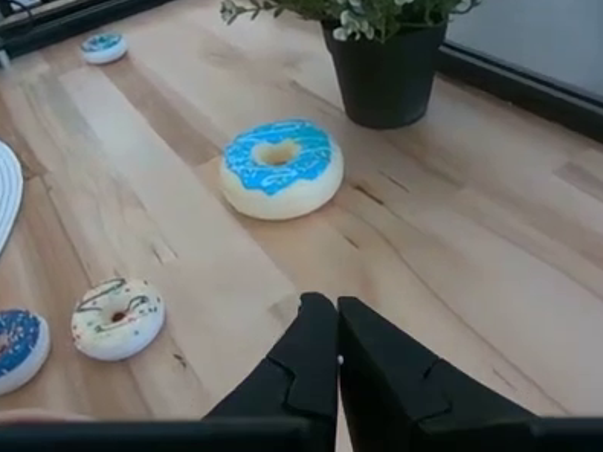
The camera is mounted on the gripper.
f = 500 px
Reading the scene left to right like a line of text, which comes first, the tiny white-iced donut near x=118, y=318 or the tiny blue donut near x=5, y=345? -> The tiny blue donut
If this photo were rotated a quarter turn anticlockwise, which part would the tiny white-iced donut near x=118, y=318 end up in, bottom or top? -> Bottom
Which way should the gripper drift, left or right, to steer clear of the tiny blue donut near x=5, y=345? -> Right
